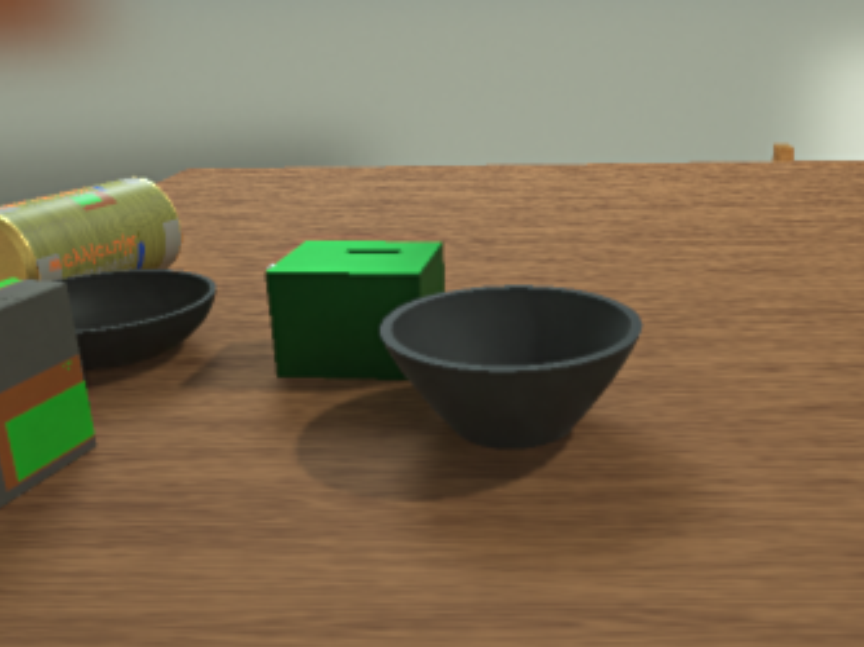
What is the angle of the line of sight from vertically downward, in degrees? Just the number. 71
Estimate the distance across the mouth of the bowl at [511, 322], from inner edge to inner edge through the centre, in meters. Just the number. 0.101
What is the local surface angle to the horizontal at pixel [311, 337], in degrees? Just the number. 90
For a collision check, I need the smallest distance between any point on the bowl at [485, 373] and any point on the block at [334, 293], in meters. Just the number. 0.010
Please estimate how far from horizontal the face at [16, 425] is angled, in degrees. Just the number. 90
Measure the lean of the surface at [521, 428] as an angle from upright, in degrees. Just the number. 35
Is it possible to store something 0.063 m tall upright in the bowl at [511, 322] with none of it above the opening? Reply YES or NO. NO.
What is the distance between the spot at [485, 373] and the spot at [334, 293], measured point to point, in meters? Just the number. 0.130
